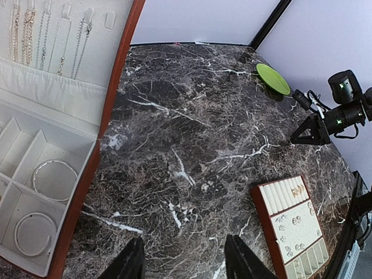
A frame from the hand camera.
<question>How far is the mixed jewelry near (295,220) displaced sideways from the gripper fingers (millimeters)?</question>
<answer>Measured left/right from the fingertips, the mixed jewelry near (295,220) sits 213 mm to the right.</answer>
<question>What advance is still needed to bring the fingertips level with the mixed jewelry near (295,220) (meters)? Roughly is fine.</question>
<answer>In the pointing direction, the distance still to close between the jaws and the mixed jewelry near (295,220) is 0.16 m.</answer>
